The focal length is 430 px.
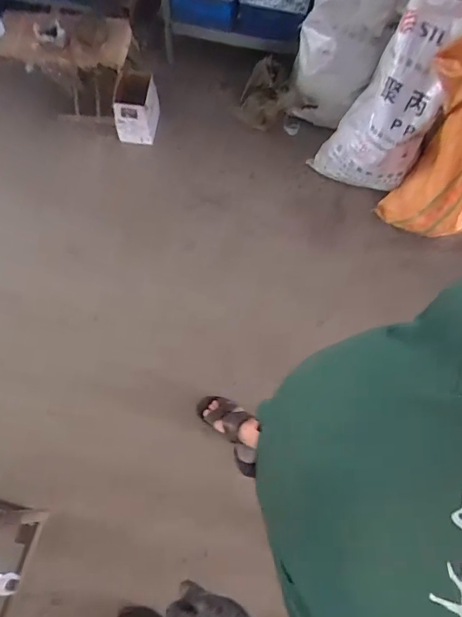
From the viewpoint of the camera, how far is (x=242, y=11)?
2011 millimetres

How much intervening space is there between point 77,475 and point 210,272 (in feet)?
3.250

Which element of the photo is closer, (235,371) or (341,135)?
(341,135)

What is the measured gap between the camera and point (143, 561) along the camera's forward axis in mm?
1423

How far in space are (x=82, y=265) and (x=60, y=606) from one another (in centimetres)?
137.2

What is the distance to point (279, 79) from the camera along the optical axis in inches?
72.67

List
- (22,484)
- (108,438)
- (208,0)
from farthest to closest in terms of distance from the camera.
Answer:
1. (208,0)
2. (108,438)
3. (22,484)

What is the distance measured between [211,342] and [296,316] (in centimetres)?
42.6

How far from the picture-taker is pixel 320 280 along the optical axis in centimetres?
200.4

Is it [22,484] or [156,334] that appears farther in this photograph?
[156,334]

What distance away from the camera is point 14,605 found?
1256 mm

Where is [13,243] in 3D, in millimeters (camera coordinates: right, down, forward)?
(-1052, -311, 2082)

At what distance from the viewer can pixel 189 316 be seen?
2015 mm

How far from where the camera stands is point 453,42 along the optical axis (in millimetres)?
1312

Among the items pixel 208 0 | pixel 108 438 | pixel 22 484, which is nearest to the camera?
pixel 22 484

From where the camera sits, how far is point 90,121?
2.123 metres

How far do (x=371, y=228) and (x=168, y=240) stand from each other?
891mm

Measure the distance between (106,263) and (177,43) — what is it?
117.2 cm

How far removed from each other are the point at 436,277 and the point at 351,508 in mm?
1655

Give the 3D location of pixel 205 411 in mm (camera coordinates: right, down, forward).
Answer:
(-91, 361, 1509)

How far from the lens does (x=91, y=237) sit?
6.595ft

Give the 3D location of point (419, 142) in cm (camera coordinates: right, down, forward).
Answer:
(68.6, -60.3, 160.1)

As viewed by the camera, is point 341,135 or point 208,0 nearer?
point 341,135
